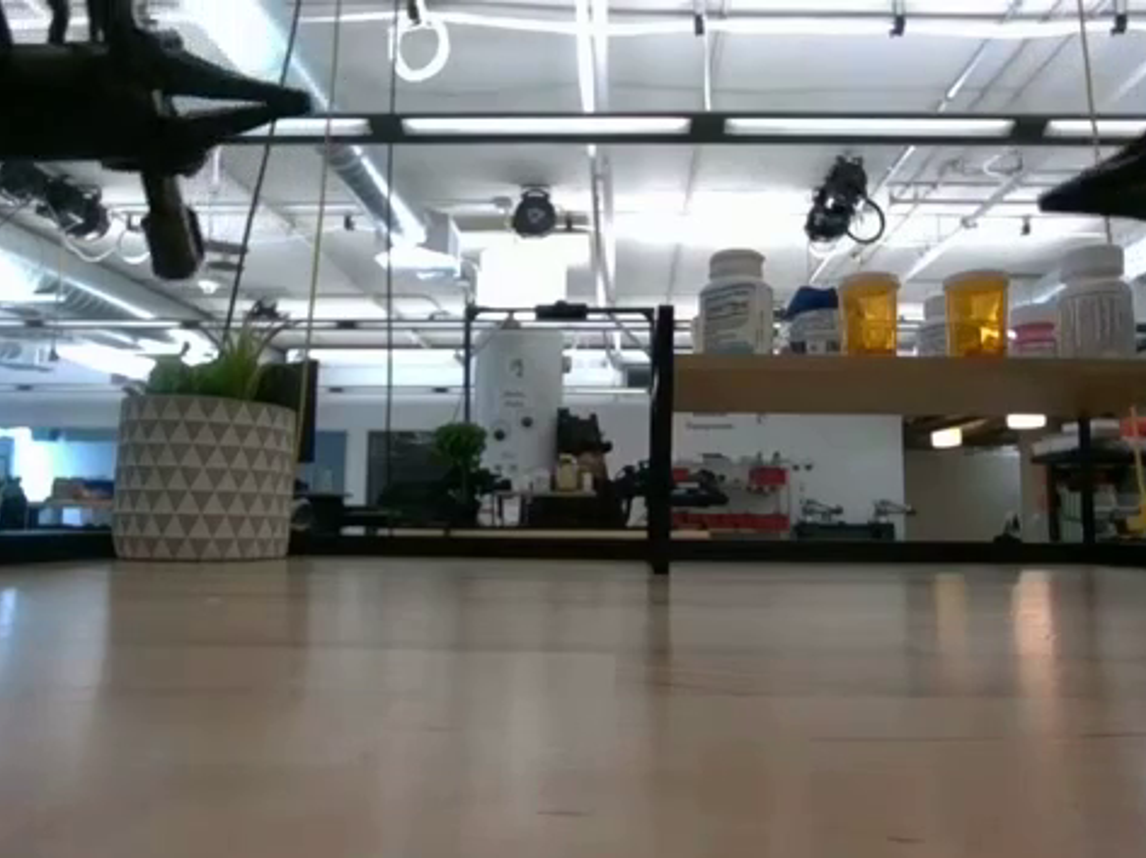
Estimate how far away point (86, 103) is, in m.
0.396
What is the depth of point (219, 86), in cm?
41.6
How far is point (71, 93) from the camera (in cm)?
39.3
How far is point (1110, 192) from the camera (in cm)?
44.6
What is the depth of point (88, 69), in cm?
39.0
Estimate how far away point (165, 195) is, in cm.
44.7
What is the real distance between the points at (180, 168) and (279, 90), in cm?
6.8
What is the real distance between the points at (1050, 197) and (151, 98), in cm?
50.0
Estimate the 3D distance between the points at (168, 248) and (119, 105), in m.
0.076
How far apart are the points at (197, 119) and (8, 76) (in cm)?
8.2
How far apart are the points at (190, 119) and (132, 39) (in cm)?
4.4
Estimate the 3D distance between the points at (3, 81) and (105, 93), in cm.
4.3
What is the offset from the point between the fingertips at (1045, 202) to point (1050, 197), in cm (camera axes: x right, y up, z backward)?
-0.1, 0.1, 0.8
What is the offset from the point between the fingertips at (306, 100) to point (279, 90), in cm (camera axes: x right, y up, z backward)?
-0.9, -0.1, 1.5
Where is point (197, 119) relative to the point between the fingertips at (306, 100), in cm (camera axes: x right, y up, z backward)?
-4.4, -2.4, 3.3
